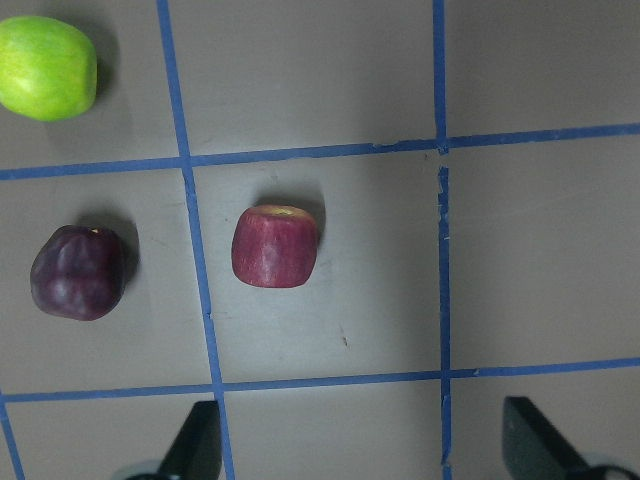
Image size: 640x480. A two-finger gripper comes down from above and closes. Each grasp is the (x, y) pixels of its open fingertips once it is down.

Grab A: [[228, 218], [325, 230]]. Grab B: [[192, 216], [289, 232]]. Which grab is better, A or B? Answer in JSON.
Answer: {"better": "A", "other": "finger_hits_object"}

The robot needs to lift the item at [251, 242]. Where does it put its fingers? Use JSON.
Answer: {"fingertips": [[224, 239], [325, 249]]}

